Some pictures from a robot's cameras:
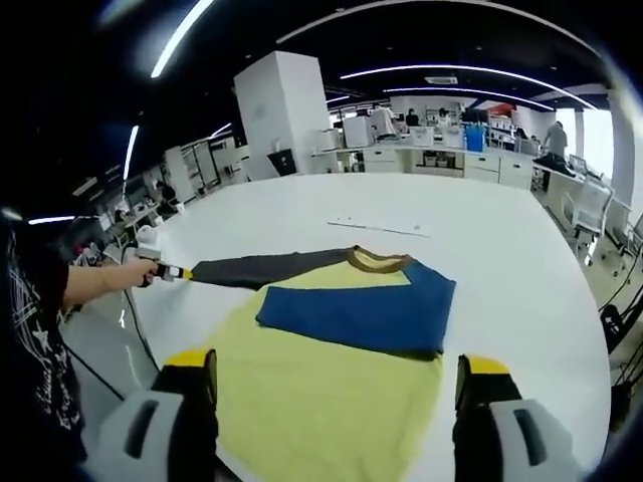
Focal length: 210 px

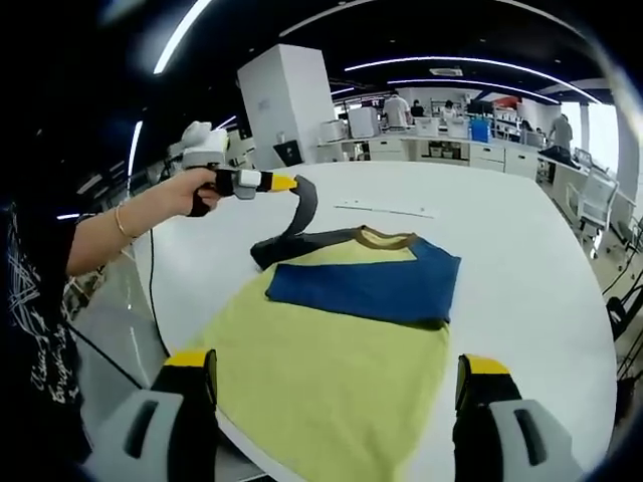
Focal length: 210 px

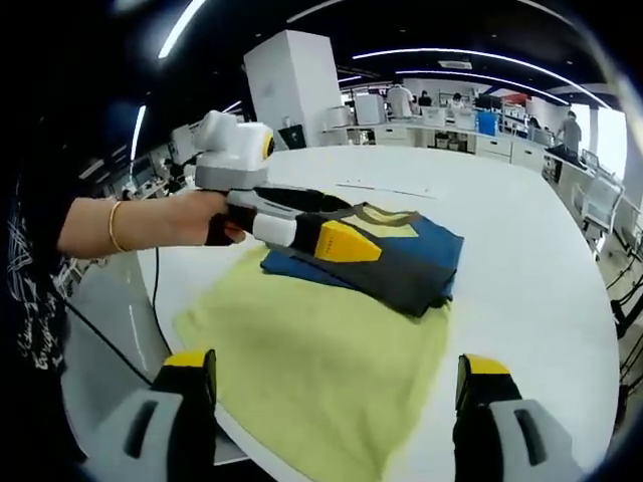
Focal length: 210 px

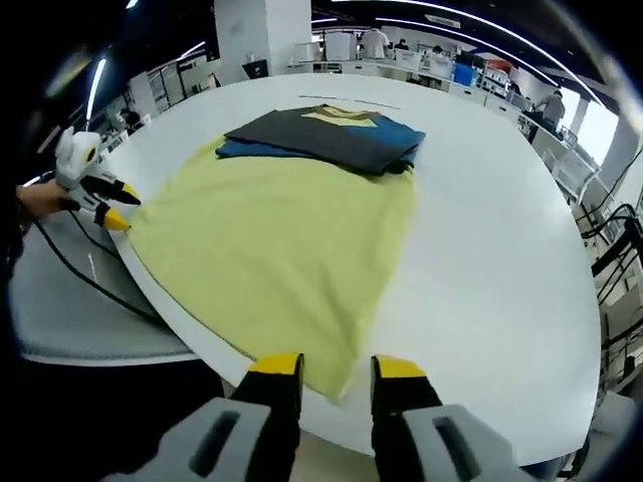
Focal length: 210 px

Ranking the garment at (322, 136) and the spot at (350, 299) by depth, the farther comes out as the garment at (322, 136).
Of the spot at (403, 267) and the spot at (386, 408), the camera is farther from the spot at (403, 267).
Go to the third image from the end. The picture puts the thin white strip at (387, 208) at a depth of 559 millimetres.
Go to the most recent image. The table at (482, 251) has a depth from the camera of 162 millimetres.
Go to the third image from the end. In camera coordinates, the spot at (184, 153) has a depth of 222 millimetres.
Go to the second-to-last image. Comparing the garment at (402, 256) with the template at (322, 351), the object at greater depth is the garment.
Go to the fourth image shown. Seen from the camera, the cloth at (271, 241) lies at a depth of 175 millimetres.
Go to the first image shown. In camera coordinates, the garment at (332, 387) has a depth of 228 millimetres.
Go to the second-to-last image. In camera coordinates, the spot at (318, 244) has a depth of 156 millimetres.
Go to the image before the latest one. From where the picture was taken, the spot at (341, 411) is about 161 millimetres away.
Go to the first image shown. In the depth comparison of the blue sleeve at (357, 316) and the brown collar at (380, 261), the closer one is the blue sleeve.
